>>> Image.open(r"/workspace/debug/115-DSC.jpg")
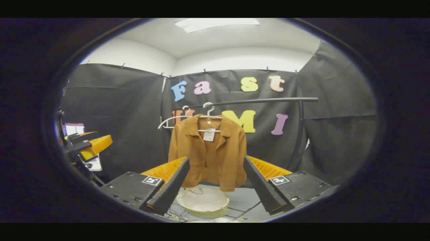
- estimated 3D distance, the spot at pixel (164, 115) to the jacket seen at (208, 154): 90.3 centimeters
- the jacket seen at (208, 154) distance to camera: 60.9 centimeters
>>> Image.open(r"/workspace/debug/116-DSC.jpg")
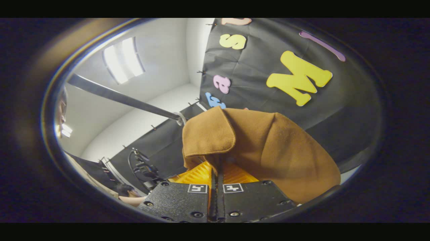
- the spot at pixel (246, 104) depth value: 73.7 centimeters
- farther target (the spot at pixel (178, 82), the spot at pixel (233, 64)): The spot at pixel (178, 82)
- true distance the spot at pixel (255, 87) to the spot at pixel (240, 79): 13.2 centimeters
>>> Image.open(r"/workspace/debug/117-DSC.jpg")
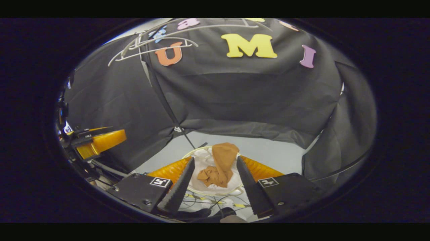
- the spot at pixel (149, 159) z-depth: 119.0 centimeters
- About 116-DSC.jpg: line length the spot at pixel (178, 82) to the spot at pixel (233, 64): 167.3 centimeters
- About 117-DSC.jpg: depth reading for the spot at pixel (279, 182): 6.4 centimeters
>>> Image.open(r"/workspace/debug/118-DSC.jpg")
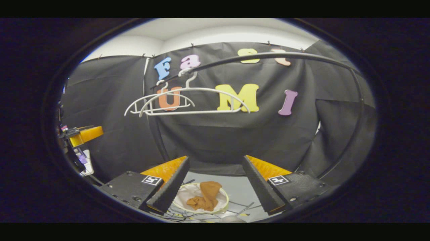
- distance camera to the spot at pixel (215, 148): 105.6 centimeters
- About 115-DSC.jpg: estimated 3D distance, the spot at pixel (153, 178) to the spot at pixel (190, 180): 60.8 centimeters
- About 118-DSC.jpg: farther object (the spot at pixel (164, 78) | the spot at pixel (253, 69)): The spot at pixel (164, 78)
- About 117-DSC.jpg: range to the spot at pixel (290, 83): 47.7 centimeters
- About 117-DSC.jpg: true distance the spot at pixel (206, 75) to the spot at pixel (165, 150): 120.0 centimeters
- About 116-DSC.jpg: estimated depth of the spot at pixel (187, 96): 174.1 centimeters
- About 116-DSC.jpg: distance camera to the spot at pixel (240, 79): 60.7 centimeters
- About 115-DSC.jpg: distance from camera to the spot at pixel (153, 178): 7.1 centimeters
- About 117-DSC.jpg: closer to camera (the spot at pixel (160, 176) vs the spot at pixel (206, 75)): The spot at pixel (160, 176)
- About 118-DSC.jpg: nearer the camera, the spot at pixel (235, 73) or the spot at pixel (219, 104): The spot at pixel (235, 73)
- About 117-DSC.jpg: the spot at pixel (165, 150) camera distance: 128.4 centimeters
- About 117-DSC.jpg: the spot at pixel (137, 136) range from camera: 91.7 centimeters
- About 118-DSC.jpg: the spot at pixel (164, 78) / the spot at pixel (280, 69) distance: 111.2 centimeters
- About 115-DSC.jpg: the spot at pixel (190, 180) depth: 57.0 centimeters
